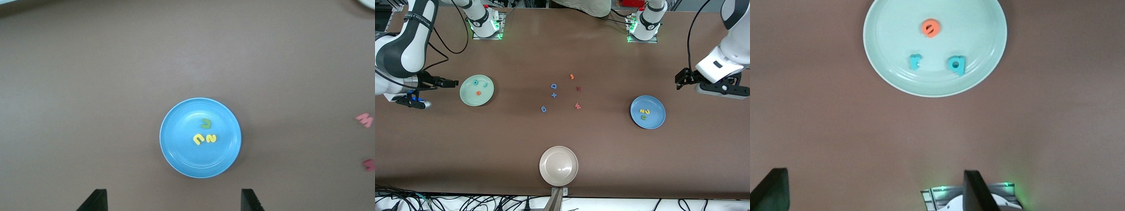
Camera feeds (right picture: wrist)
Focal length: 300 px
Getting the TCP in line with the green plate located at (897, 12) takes 11mm to the right and 108mm up.
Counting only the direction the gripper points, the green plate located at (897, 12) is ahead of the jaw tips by 273mm.
